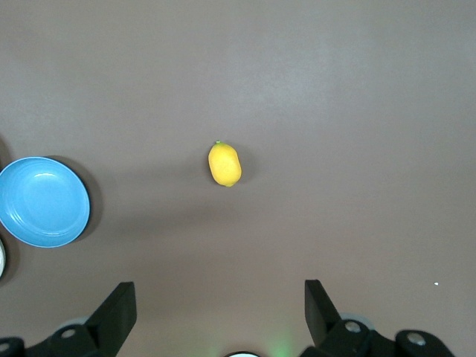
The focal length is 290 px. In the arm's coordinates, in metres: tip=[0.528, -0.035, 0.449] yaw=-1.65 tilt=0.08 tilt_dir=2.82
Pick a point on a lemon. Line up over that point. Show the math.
Lemon: at (225, 167)
Where the gripper would land: (236, 170)
Error right in the picture ~ -0.020 m
Error up in the picture ~ 0.006 m
Picture right, in the arm's axes = (cos(yaw), sin(yaw)) = (cos(-1.65), sin(-1.65)) = (-0.079, -0.997)
Picture up, in the arm's axes = (-sin(yaw), cos(yaw)) = (0.997, -0.079)
Move = error right * picture right + error up * picture up = -0.020 * (-0.079, -0.997) + 0.006 * (0.997, -0.079) = (0.008, 0.019) m
Target = tip + move = (0.528, -0.035) + (0.008, 0.019) = (0.536, -0.016) m
Distance to move = sqrt(0.008**2 + 0.019**2) = 0.021 m
Lined up before moving (within 0.02 m)? 0.021 >= 0.02, so no
